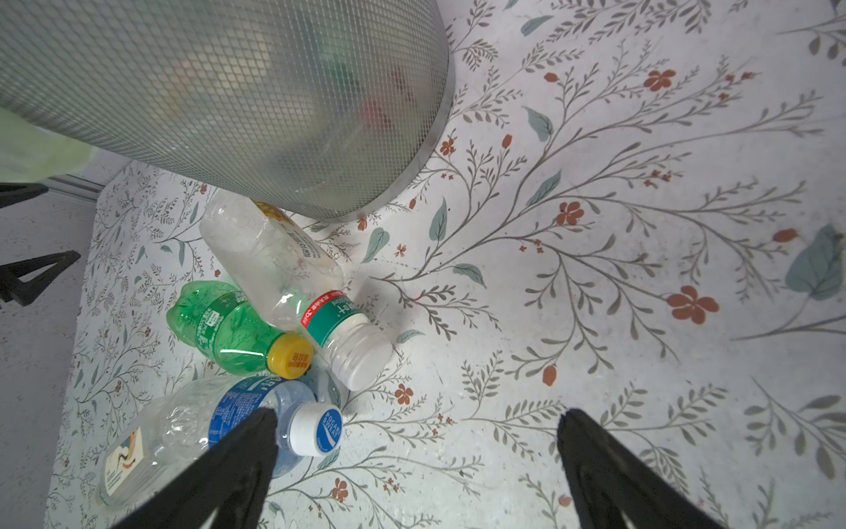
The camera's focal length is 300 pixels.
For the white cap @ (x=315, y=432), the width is 0.03 metres.
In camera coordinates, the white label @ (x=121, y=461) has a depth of 0.27 metres.
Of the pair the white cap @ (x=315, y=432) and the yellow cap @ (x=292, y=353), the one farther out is the yellow cap.
